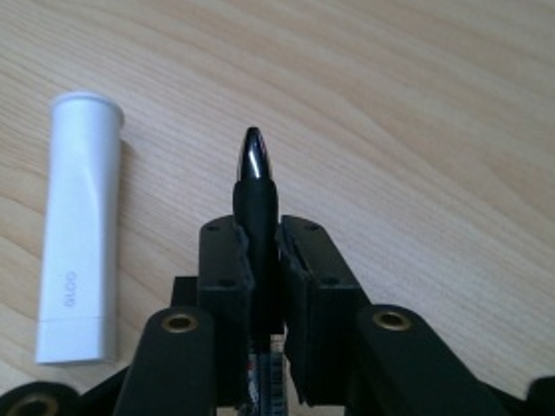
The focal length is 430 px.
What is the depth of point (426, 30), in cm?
19.9
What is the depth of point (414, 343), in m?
0.064
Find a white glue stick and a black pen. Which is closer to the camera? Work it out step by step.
White glue stick: pixel (82, 231), depth ≈ 13.5 cm
Black pen: pixel (255, 172), depth ≈ 10.5 cm
Depths: 10.5 < 13.5
Answer: black pen
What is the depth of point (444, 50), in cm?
19.4
